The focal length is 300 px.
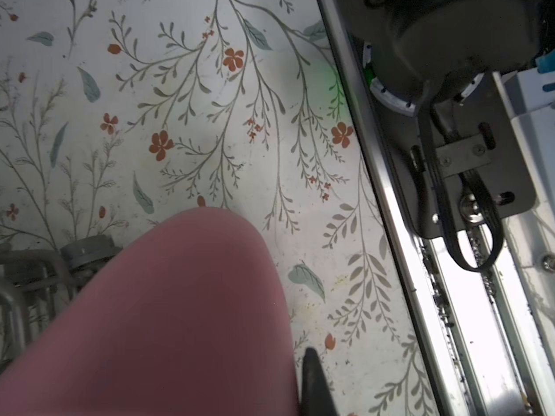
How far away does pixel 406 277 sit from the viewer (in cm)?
18.0

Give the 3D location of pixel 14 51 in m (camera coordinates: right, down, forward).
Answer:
(-0.214, -0.120, 0.252)

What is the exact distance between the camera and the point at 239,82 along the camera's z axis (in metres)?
0.208

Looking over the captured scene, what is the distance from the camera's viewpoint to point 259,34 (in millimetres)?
206

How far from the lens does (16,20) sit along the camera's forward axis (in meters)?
0.253

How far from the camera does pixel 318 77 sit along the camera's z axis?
7.72 inches

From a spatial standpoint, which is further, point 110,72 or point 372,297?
point 110,72

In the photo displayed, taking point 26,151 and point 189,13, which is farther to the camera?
point 26,151

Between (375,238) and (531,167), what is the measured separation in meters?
0.099

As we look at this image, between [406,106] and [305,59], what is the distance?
0.075m

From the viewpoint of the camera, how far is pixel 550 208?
0.163 metres

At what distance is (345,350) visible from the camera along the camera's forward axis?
18.7 cm

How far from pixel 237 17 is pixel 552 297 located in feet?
0.851

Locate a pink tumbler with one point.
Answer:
(170,298)

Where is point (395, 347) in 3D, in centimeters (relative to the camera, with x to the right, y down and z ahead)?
(7.3, 8.0, 18.0)

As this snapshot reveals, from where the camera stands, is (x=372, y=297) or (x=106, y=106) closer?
(x=372, y=297)

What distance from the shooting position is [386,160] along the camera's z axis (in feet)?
0.600

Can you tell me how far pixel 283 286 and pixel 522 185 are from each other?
0.498ft
